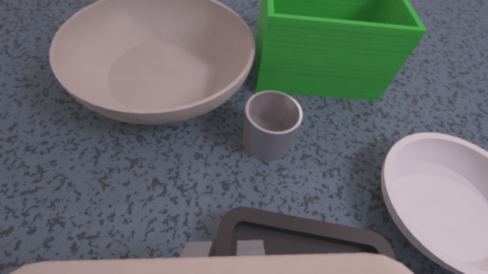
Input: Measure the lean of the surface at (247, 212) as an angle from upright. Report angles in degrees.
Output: 90 degrees
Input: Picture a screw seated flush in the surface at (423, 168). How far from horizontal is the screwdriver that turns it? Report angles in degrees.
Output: 90 degrees
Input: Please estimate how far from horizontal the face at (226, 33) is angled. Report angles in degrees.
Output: 54 degrees
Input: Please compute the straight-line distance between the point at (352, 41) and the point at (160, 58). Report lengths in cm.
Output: 16 cm
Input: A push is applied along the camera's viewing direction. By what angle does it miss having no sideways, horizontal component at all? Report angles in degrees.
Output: 36 degrees
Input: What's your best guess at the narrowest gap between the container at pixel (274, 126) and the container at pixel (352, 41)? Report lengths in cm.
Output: 3 cm
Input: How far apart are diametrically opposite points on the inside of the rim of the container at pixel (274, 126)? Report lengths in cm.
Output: 3 cm
